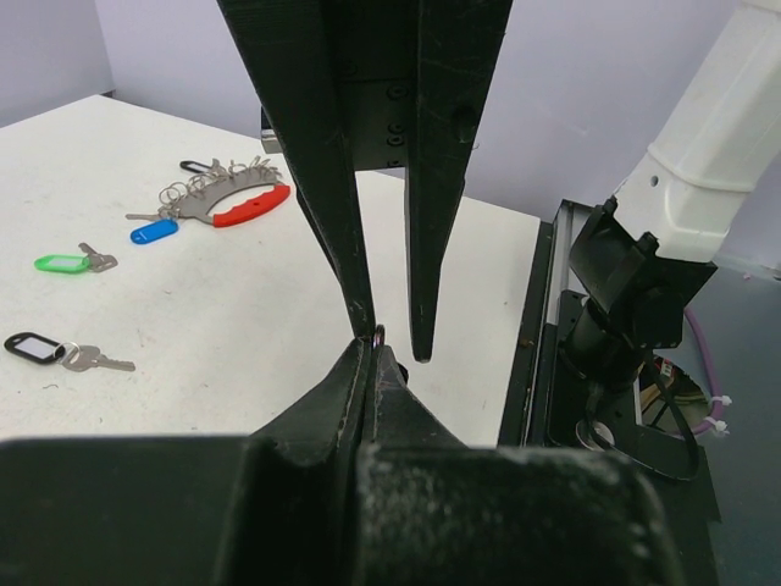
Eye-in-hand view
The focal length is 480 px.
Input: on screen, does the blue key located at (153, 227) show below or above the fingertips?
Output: above
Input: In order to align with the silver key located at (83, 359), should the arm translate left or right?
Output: left
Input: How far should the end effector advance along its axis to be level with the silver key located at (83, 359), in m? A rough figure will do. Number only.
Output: 0.11
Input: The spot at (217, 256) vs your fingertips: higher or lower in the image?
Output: higher
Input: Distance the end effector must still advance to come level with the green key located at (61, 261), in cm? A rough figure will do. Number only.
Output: 22
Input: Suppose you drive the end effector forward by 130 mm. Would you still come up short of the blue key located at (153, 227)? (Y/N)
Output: Y
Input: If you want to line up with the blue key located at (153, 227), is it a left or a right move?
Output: left
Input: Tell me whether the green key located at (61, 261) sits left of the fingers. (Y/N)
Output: Y
